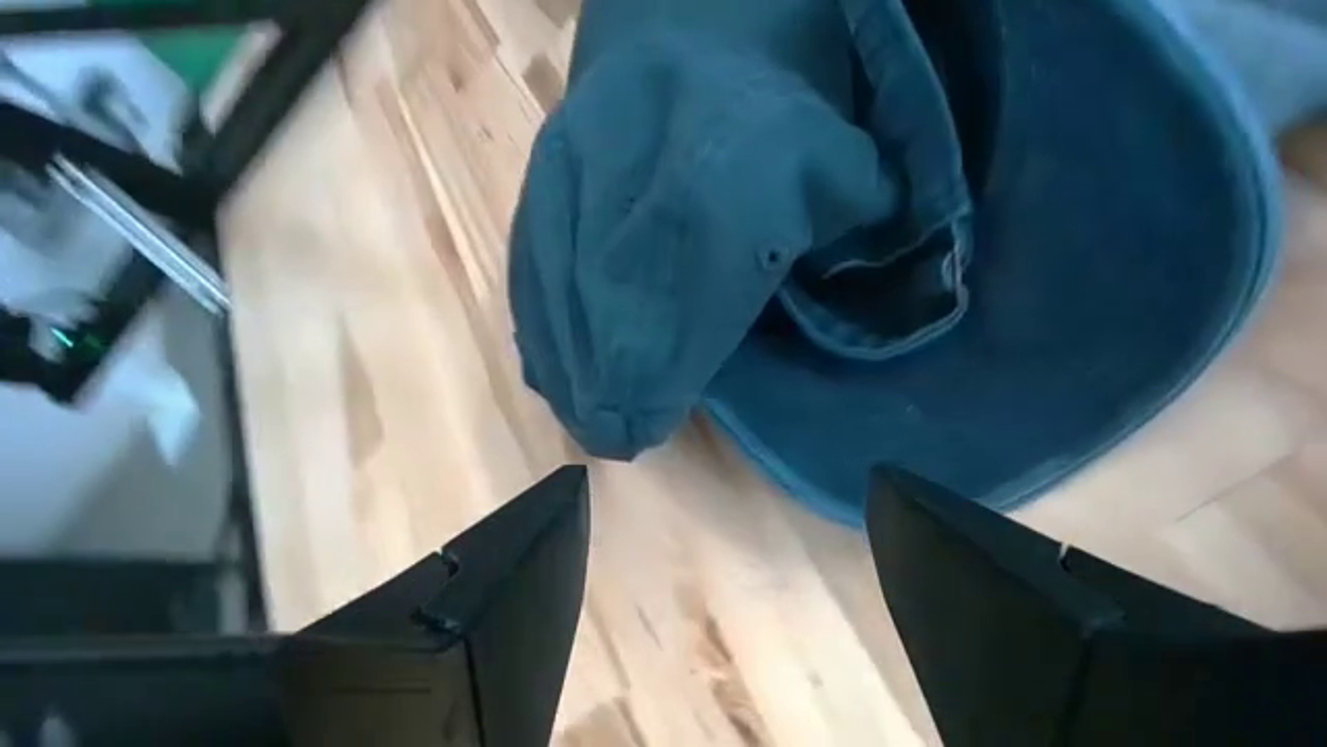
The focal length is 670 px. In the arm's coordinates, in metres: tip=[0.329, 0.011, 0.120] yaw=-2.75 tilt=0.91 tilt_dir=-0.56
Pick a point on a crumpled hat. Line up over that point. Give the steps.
Crumpled hat: pixel (830, 231)
Spot straight below the gripper: (961, 547)
Offset right in the picture ≈ -0.010 m
Offset up in the picture ≈ 0.088 m
Picture right, in the arm's axes = (cos(yaw), sin(yaw)) = (cos(-2.75), sin(-2.75)) = (-0.924, -0.382)
Picture up, in the arm's axes = (-sin(yaw), cos(yaw)) = (0.382, -0.924)
Move = offset right × picture right + offset up × picture up = -0.010 × (-0.924, -0.382) + 0.088 × (0.382, -0.924) = (0.043, -0.077) m
New position = tip + move = (0.329, 0.011) + (0.043, -0.077) = (0.372, -0.066) m
Length of the move = √(0.043² + (-0.077)²) = 0.088 m
Lined up before the move (within 0.02 m)? 0.088 ≥ 0.02, so no
